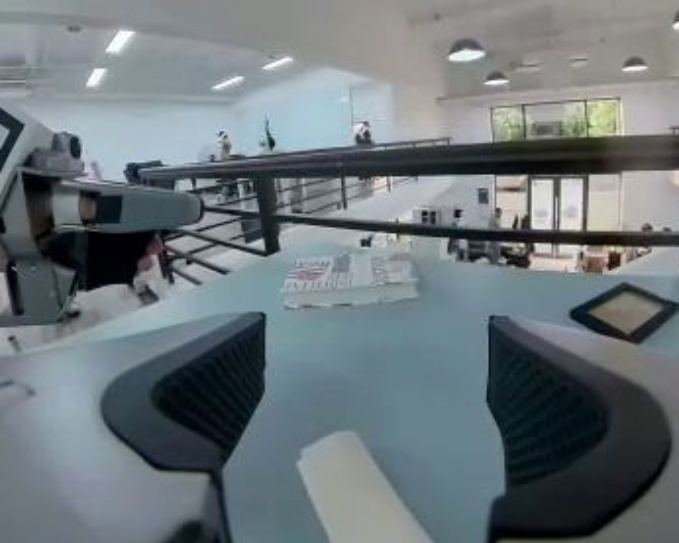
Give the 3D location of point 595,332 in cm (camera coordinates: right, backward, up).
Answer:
(34.6, -33.9, -11.0)

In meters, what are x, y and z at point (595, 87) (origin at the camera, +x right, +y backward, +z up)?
(4.652, -3.409, 2.979)

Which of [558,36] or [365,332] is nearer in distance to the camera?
[365,332]

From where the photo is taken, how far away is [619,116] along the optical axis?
11.483 feet

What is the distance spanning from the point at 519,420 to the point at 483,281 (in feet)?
1.710

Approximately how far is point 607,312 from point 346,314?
0.414 meters

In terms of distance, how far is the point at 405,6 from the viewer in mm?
3293

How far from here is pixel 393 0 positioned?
3139mm

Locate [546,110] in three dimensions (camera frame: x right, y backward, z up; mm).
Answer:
(4047, -4273, 2880)

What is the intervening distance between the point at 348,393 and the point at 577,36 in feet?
20.547

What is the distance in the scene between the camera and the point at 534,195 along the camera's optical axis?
212.88 inches

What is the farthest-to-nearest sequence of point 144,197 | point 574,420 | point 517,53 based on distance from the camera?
1. point 517,53
2. point 144,197
3. point 574,420

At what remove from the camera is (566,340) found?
0.065 metres

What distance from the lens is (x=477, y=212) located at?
591.3cm

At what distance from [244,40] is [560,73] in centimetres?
539.9

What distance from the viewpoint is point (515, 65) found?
398.5 cm

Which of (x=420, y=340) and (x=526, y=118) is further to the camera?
(x=526, y=118)

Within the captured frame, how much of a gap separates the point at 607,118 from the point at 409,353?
6.461 meters

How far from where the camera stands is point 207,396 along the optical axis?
2.94 inches

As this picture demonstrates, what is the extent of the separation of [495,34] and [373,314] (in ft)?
19.592

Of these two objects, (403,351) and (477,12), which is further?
(477,12)

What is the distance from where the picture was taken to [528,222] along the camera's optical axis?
556.8 centimetres

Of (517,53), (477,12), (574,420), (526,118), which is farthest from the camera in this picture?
(526,118)
